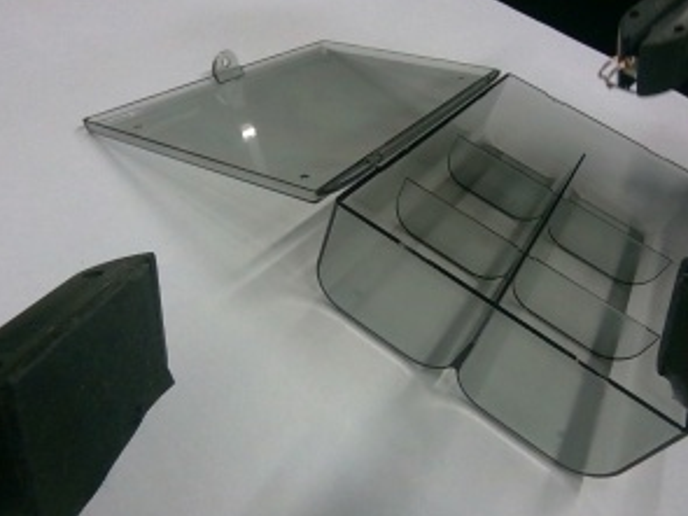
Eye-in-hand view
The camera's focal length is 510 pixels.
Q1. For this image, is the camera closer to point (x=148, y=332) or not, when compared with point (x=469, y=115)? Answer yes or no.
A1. Yes.

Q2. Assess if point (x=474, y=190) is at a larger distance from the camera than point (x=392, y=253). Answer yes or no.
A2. Yes.

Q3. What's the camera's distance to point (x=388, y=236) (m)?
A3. 0.159 meters.

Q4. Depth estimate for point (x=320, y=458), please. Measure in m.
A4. 0.150 meters.

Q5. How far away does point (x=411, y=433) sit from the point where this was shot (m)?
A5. 0.164 meters.

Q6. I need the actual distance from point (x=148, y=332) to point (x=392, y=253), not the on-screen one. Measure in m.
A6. 0.092 meters.

